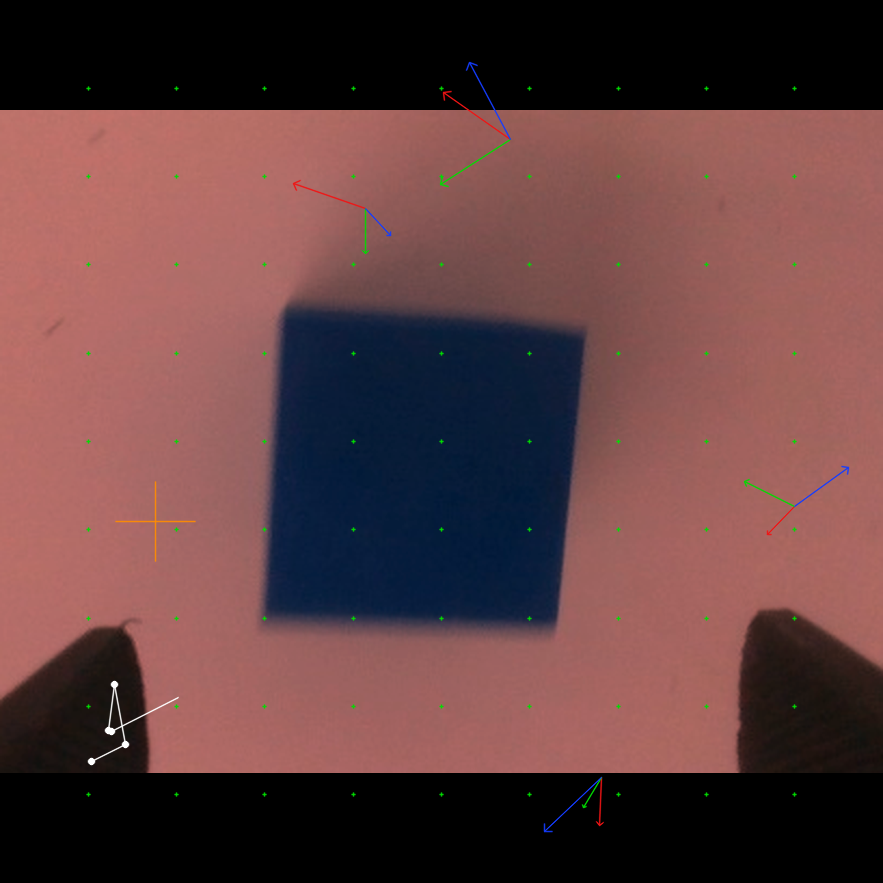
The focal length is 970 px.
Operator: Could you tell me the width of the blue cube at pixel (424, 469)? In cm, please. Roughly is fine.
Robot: To grasp the blue cube at pixel (424, 469), the gripper must open about 5 centimetres.
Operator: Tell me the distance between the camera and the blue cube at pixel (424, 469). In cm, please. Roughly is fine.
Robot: Seen from the camera, the blue cube at pixel (424, 469) lies at a depth of 16 centimetres.
